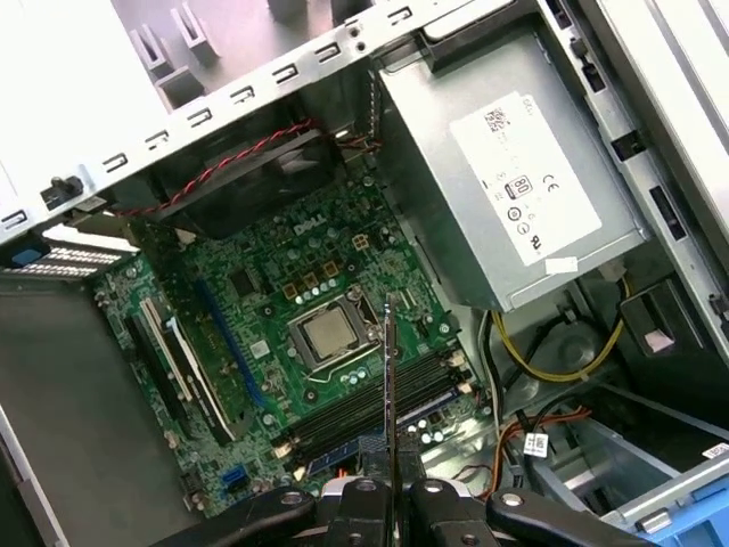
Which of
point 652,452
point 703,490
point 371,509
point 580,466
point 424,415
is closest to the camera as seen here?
point 371,509

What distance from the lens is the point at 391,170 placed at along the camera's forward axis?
328 millimetres

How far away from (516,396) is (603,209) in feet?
0.631

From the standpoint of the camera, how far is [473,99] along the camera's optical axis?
220 mm

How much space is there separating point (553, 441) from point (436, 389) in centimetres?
10.5

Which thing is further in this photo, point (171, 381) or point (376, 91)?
point (171, 381)

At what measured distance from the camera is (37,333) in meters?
0.289

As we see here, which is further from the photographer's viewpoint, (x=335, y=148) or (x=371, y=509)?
(x=335, y=148)

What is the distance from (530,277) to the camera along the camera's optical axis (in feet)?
0.710

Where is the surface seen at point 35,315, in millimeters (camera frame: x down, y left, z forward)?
(24, 216, 296)

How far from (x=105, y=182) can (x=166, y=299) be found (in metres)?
0.102

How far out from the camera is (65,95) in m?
0.382

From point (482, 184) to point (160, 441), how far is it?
30.8 cm

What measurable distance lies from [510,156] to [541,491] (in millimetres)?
205

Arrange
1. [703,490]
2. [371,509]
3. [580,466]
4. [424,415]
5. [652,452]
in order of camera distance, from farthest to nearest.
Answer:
1. [580,466]
2. [424,415]
3. [652,452]
4. [703,490]
5. [371,509]

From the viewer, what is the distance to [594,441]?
0.314 m

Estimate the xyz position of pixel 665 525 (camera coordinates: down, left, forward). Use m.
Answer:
(0.113, -0.138, 0.204)

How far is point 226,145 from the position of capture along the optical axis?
0.719ft

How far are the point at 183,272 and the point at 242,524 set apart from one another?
0.271 m

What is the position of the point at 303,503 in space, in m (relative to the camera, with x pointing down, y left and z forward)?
(0.053, 0.014, 0.106)

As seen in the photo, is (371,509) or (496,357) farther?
(496,357)

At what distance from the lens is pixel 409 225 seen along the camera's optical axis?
368 mm

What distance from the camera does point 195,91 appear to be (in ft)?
1.168
